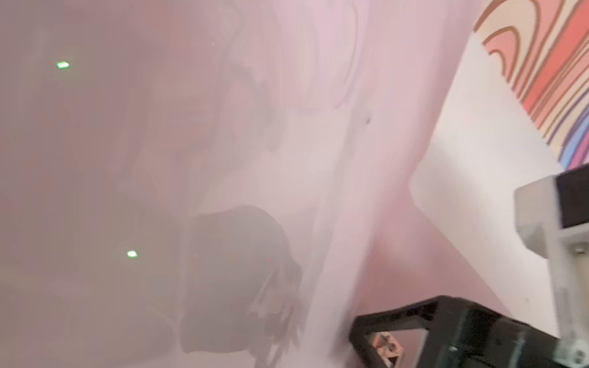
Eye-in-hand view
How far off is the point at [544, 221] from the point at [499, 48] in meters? 0.39
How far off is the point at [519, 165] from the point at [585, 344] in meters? 0.33
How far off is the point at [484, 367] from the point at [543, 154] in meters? 0.43
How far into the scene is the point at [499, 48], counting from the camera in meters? 0.56
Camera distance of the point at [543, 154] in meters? 0.55
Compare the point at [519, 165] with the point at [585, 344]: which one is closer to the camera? point at [585, 344]
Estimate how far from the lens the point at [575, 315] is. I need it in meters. 0.20
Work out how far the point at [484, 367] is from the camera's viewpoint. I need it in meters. 0.19
